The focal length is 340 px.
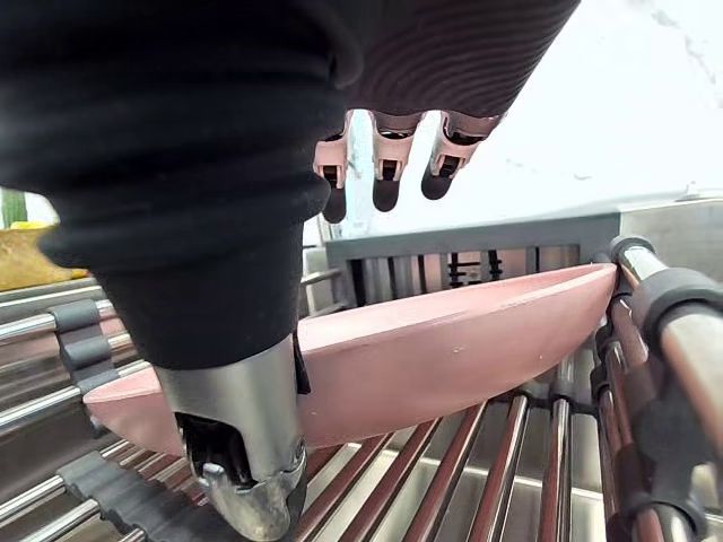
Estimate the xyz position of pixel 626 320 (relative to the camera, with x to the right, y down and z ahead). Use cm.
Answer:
(10.6, 1.4, 13.2)

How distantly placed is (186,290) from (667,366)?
0.114 m

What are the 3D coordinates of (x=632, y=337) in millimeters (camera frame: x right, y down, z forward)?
(101, 19, 123)

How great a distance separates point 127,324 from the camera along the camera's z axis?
0.196 ft

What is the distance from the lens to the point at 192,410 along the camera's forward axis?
6.6cm

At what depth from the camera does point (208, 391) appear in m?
0.063

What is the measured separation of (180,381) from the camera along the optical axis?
0.208 feet

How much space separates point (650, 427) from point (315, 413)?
94 mm

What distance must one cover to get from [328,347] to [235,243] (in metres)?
0.045

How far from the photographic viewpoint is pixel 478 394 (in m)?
0.099

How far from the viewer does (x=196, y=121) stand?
4.4 centimetres

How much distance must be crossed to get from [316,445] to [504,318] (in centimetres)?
6.2

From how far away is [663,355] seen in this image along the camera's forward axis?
87 mm

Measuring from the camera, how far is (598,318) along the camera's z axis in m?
0.124

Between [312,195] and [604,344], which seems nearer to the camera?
[312,195]

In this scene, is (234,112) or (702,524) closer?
(234,112)

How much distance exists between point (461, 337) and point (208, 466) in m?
0.066

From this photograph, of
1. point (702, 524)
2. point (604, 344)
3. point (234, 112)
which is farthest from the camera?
point (604, 344)

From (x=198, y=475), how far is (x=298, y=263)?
5.1 cm

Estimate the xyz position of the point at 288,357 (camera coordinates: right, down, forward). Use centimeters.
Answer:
(-1.3, 1.5, 7.0)

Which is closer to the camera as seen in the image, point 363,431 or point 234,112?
point 234,112

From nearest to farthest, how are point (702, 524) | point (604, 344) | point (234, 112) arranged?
point (234, 112)
point (702, 524)
point (604, 344)

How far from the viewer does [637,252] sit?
0.143m
